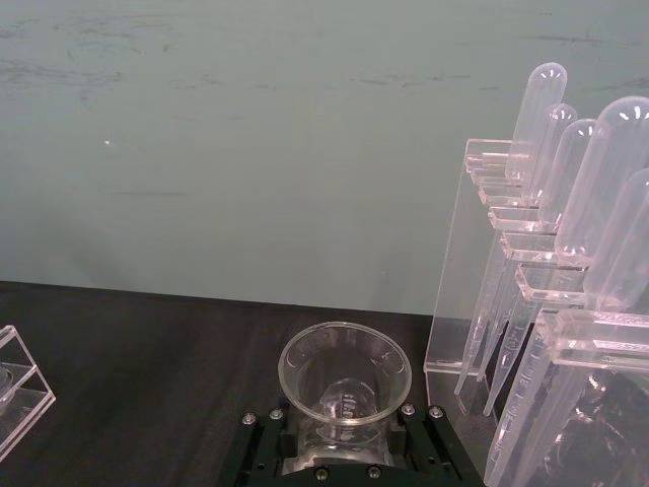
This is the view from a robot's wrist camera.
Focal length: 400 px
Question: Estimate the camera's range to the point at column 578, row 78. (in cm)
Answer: 49.0

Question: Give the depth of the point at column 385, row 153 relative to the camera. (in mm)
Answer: 575

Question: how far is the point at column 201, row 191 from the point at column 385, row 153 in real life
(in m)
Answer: 0.302

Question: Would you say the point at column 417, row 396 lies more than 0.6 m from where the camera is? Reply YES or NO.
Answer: NO

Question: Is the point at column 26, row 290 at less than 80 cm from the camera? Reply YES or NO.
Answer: YES

